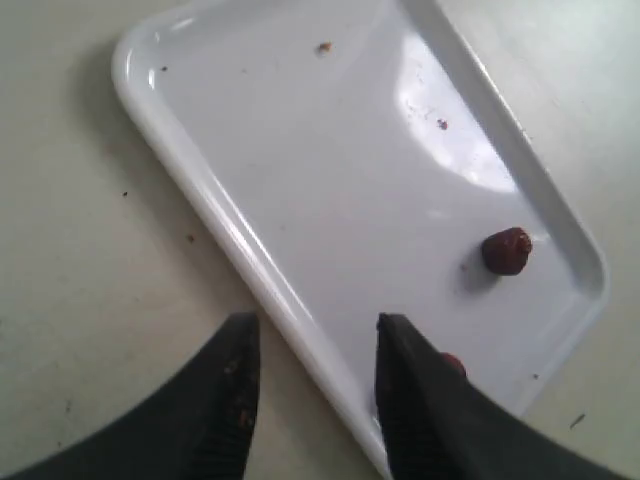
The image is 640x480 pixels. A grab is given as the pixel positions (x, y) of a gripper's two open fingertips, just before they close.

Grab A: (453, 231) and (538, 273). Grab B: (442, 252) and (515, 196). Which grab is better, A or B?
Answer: A

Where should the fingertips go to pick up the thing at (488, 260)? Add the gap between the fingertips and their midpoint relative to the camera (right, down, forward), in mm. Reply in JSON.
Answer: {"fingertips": [[472, 296], [523, 212]], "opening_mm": 65, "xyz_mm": [101, 20, 276]}

